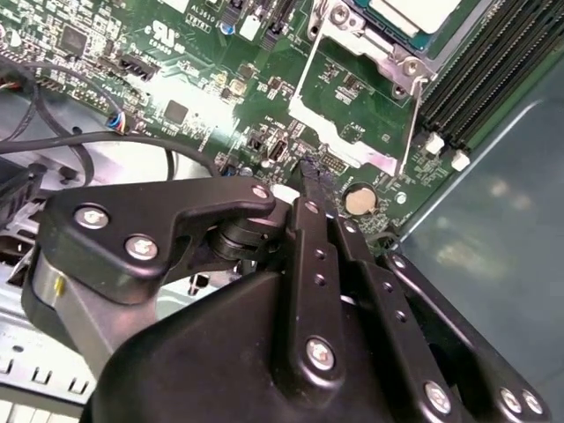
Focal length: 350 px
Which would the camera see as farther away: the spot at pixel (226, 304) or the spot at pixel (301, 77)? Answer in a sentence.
Of the spot at pixel (226, 304) and the spot at pixel (301, 77), the one sitting further away is the spot at pixel (301, 77).
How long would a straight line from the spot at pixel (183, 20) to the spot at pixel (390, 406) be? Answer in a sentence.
The distance separating the spot at pixel (183, 20) and the spot at pixel (390, 406) is roughly 0.181 m.
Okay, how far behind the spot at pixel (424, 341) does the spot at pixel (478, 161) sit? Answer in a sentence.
The front-to-back separation from the spot at pixel (424, 341) back to the spot at pixel (478, 161) is 0.128 m.
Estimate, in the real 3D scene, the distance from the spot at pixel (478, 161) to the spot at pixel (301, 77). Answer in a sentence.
In the real scene, the spot at pixel (478, 161) and the spot at pixel (301, 77) are separated by 0.116 m, point to point.
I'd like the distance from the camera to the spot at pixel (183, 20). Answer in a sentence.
The spot at pixel (183, 20) is at a depth of 0.171 m.
